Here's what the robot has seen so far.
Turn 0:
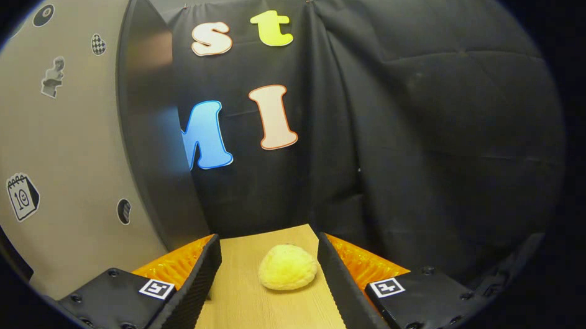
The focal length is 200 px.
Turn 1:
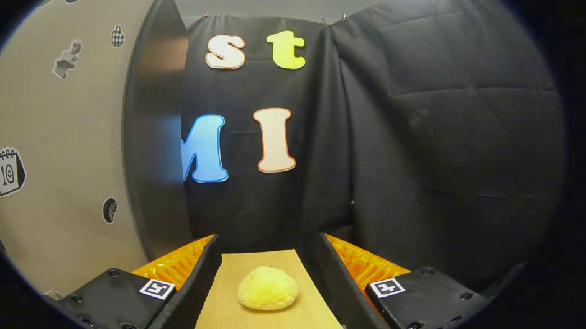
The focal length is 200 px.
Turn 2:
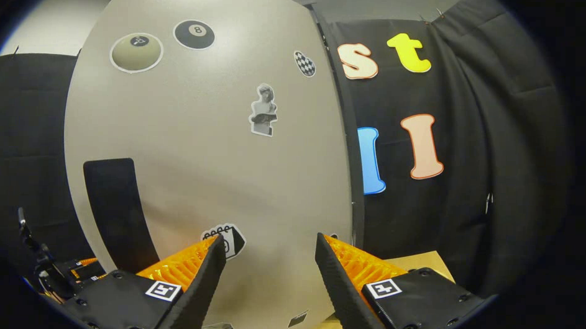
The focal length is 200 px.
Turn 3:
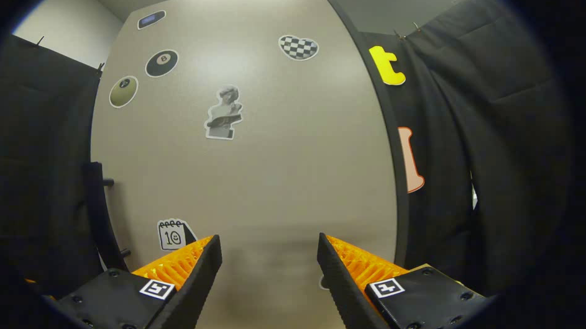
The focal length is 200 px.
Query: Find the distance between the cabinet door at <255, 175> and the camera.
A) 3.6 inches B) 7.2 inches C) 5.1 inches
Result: B
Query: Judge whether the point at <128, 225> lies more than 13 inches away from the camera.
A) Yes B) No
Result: B
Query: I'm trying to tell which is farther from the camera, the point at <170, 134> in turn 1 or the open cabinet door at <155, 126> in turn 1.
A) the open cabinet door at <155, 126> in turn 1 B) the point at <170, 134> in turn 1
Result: B
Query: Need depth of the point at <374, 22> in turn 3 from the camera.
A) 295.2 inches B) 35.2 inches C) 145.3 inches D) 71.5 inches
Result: B
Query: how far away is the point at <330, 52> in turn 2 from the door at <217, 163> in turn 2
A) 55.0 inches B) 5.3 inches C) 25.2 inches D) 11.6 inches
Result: D
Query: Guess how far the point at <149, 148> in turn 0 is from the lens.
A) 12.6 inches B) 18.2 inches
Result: A
